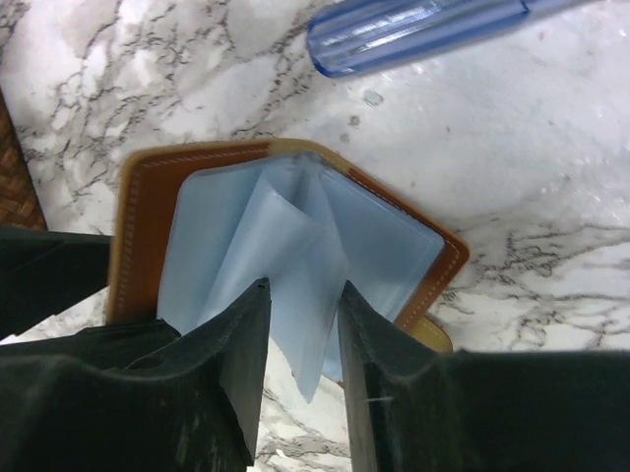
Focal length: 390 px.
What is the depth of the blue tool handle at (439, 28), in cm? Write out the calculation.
Physical size: about 7.3 cm
Edge pixels: (307, 42), (540, 18)
Size in pixels = sqrt((540 - 307)^2 + (42 - 18)^2) = 234 px
Depth = focal length * physical size / size in pixels = 390 * 7.3 / 234 = 12.2 cm
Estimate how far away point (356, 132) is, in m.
0.154
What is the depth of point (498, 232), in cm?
14.3
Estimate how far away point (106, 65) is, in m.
0.202
